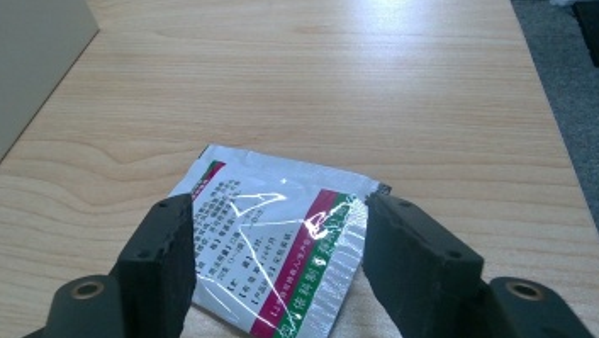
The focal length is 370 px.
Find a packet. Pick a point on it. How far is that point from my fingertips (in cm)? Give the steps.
Where the fingertips would meet: at (278, 221), depth ≈ 11.2 cm
Packet: at (272, 252), depth ≈ 13.1 cm
Ahead = object depth - fingertip depth = 13.1 - 11.2 = 1.9 cm
Right of the fingertips ≈ 0.0 cm
Down from the fingertips ≈ 1.2 cm
Distance = √(ahead² + right² + down²) = √(1.9² + 0.0² + 1.2²) = 2.2 cm
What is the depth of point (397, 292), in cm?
8.2
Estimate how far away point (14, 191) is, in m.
0.18
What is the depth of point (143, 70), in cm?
21.8
